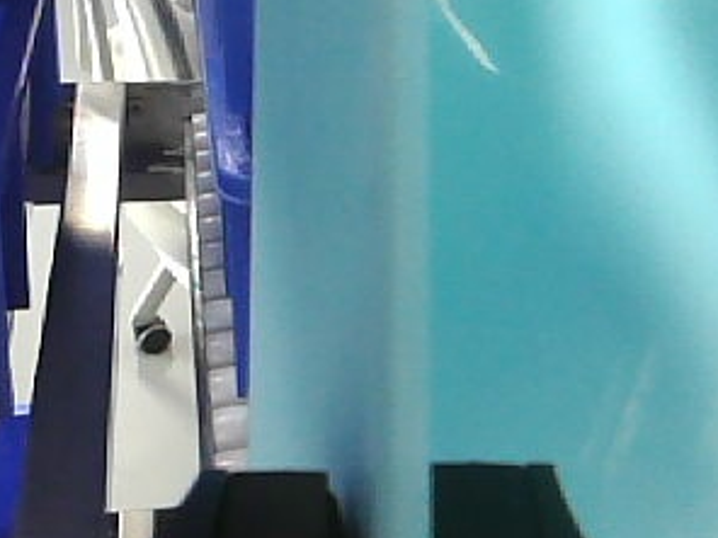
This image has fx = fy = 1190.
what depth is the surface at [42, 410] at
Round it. 61 cm
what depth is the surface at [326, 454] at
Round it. 14 cm
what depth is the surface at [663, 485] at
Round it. 23 cm
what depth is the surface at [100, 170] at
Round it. 85 cm
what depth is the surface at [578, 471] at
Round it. 23 cm
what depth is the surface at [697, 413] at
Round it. 23 cm
